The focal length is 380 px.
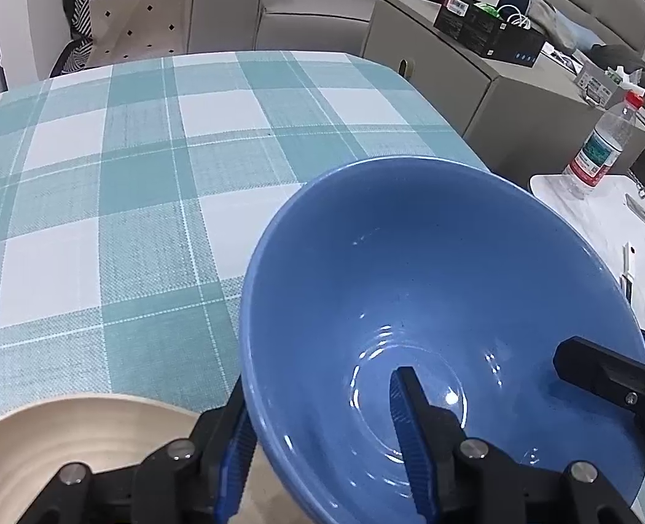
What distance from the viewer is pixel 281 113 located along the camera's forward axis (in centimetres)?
33.8

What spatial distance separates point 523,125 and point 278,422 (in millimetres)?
651

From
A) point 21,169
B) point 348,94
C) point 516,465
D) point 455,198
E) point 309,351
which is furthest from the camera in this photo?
point 348,94

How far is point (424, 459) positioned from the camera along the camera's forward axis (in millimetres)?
75

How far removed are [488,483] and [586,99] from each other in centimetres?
77.4

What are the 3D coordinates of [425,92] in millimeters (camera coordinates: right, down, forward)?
(187, -313, 626)

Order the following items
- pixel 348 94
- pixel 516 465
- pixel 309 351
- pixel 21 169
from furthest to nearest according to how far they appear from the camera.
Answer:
1. pixel 348 94
2. pixel 21 169
3. pixel 309 351
4. pixel 516 465

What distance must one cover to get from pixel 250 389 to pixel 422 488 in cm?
4.7

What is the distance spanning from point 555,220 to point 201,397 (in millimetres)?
199

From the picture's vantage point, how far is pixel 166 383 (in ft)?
0.570

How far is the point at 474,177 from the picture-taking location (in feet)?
0.555

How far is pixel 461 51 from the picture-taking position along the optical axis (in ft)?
1.693

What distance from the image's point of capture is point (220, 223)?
0.243m

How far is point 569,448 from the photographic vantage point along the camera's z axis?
123 mm

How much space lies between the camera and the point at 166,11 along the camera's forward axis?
1.273 m

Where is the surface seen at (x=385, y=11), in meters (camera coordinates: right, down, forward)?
(0.132, -0.544, 0.677)

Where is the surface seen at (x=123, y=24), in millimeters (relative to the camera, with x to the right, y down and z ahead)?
(-871, -1049, 1236)

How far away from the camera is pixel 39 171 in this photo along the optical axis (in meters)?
0.239

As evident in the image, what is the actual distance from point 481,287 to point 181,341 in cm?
16.1

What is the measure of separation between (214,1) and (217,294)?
2.870 ft

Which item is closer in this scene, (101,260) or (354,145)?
(101,260)

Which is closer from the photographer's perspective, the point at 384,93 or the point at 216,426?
the point at 216,426
